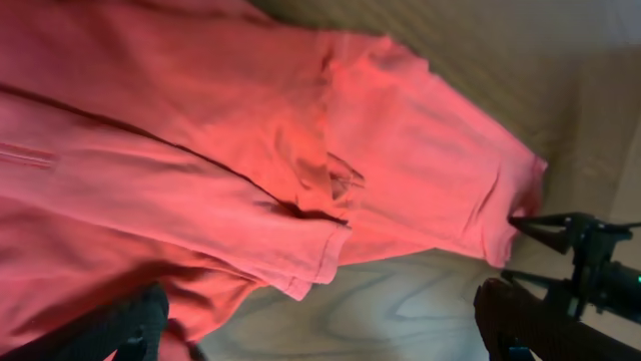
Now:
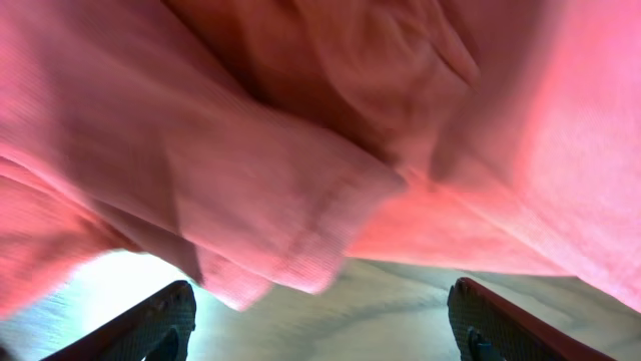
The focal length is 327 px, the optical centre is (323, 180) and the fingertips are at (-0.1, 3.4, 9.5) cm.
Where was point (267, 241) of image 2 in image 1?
[310, 266]
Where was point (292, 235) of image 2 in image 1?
[318, 261]
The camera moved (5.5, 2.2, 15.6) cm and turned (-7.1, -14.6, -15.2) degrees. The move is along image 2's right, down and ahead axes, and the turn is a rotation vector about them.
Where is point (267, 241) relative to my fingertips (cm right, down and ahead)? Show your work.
In image 1: (310, 266)
Lens distortion: small
Corrected for the turn = (310, 266) rotated by (7.1, 14.6, 15.2) degrees = (376, 230)
Disparity in x = 376 - 267 = 109 px
Pixels from centre = 376 - 323 = 53 px
Depth = (focal length · move right - pixels from centre · move ahead) / disparity = (327 · 5.5 - 53 · 15.6) / 109 = (1798.5 - 826.8) / 109 = 971.7 / 109 = 8.9 cm
Right of the camera = (x - centre x) · depth / focal length = (267 - 323) · 8.9 / 327 = -1.5 cm
Down from the camera = (y - centre y) · depth / focal length = (241 - 180) · 8.9 / 327 = 1.7 cm
From the fingertips = (right, down, depth) - fingertips = (-1.5, 1.7, 8.9) - (-0.1, 3.4, 9.5) = (-1.4, -1.7, -0.6) cm
Between the fingers? maybe
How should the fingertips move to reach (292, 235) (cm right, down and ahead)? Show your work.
In image 1: (318, 261)
Lens distortion: small
Corrected for the turn = (318, 261) rotated by (7.1, 14.6, 15.2) degrees = (385, 228)
Disparity in x = 385 - 292 = 93 px
Pixels from centre = 385 - 323 = 62 px
Depth = (focal length · move right - pixels from centre · move ahead) / disparity = (327 · 5.5 - 62 · 15.6) / 93 = (1798.5 - 967.2) / 93 = 831.3 / 93 = 8.9 cm
Right of the camera = (x - centre x) · depth / focal length = (292 - 323) · 8.9 / 327 = -0.8 cm
Down from the camera = (y - centre y) · depth / focal length = (235 - 180) · 8.9 / 327 = 1.5 cm
From the fingertips = (right, down, depth) - fingertips = (-0.8, 1.5, 8.9) - (-0.1, 3.4, 9.5) = (-0.7, -1.9, -0.6) cm
Between the fingers? no
